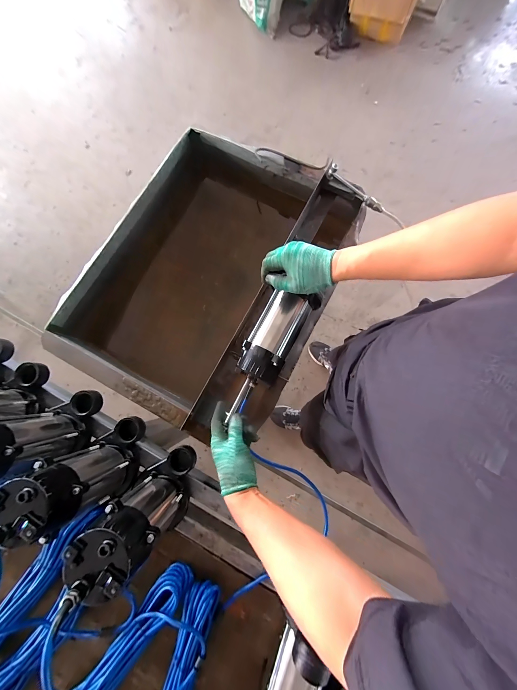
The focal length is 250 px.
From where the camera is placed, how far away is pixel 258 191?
0.822 m

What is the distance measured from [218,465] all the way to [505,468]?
386 mm

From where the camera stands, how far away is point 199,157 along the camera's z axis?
782mm

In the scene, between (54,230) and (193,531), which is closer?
(193,531)

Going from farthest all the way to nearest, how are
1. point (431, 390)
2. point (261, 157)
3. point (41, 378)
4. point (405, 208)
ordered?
point (405, 208) > point (261, 157) > point (41, 378) > point (431, 390)

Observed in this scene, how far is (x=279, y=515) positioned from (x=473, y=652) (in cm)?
23.5

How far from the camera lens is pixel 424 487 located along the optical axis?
21.0 centimetres

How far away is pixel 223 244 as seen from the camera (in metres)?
0.766

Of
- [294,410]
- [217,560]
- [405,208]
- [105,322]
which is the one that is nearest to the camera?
[217,560]

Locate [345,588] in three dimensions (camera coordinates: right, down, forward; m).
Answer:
(0.101, 0.284, 0.294)

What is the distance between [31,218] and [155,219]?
1607mm

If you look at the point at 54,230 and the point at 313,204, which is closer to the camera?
the point at 313,204

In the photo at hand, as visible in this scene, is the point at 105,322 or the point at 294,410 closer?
the point at 105,322

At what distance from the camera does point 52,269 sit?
157.2cm

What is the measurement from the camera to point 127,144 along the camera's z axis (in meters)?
1.785

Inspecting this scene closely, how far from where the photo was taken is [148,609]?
47.0 centimetres

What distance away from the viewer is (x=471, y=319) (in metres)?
0.248

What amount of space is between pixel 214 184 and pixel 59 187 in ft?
5.322

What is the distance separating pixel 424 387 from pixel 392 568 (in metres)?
1.422

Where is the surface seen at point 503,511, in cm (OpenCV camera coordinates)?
(15.2, 10.3, 15.6)

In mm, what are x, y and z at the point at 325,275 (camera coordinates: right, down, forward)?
(113, -117, 427)

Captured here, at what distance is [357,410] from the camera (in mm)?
365

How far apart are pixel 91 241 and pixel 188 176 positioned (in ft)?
3.859
